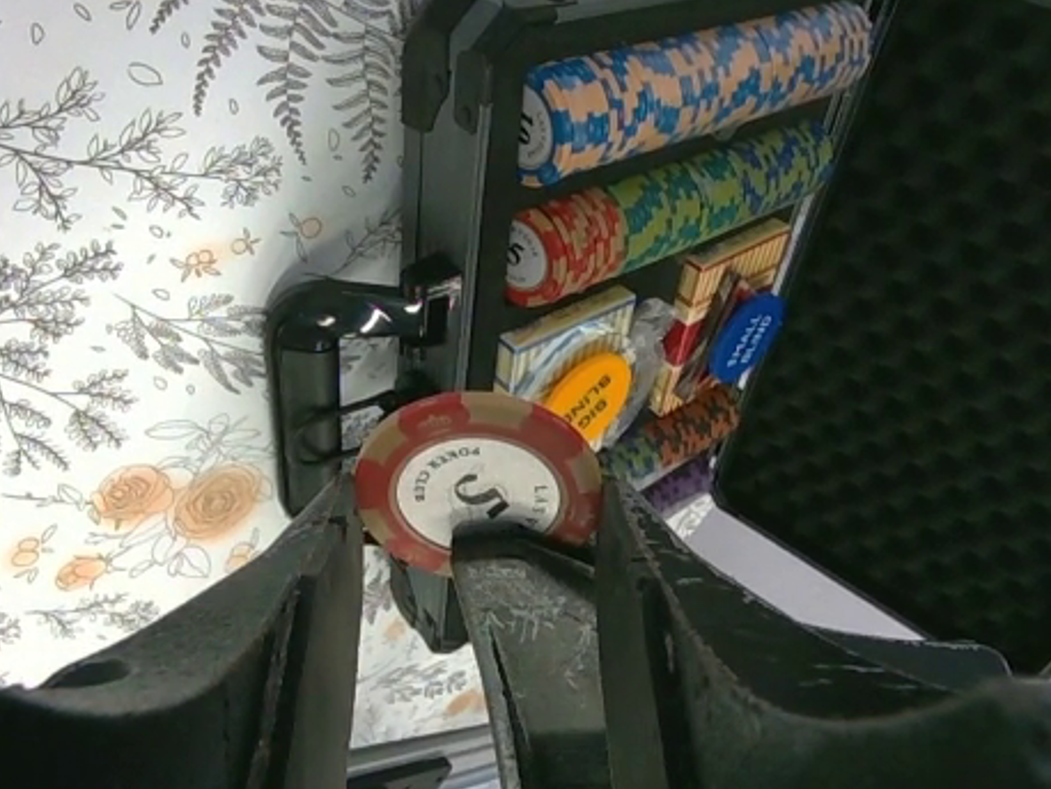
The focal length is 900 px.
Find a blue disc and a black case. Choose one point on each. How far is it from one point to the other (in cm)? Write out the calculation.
Blue disc: at (751, 326), depth ≈ 42.8 cm
Black case: at (976, 430), depth ≈ 43.9 cm
Offset in the image plane ≈ 12.5 cm
Depth offset = 43.9 - 42.8 = 1.1 cm
Distance = √(offset in the image plane² + depth offset²) = √(12.5² + 1.1²) = 12.5 cm
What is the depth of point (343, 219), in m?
0.330
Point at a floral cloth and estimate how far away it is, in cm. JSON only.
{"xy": [74, 74], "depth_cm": 24.1}
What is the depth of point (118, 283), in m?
0.286
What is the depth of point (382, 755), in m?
0.623
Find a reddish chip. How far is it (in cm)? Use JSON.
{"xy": [462, 457], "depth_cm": 13.9}
